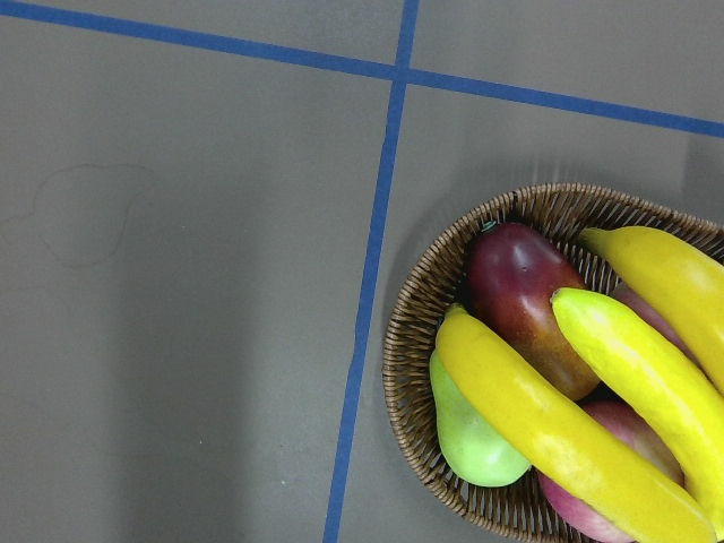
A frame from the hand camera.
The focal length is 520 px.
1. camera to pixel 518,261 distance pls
0.312 m.
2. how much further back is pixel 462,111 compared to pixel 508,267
0.050 m.
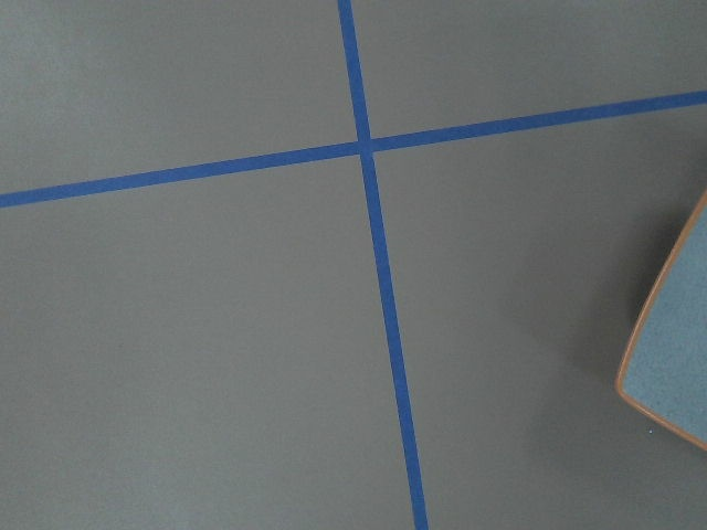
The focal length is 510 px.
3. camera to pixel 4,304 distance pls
0.388 m.
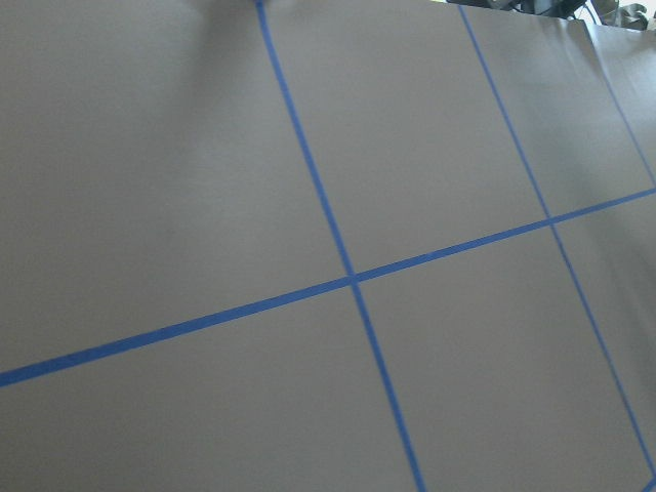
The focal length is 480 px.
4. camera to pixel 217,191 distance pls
0.470 m.
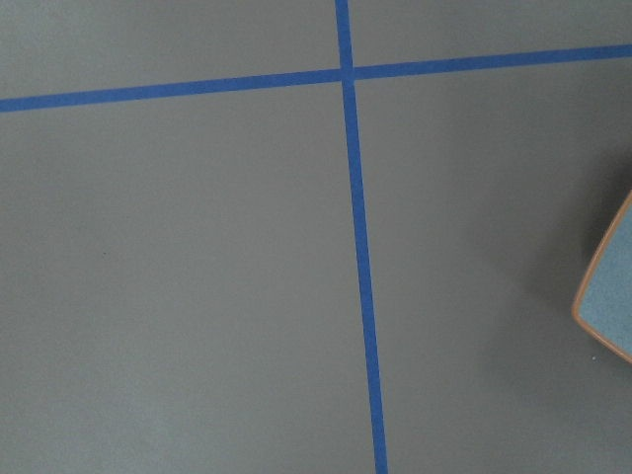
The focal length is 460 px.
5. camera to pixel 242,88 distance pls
0.359 m.
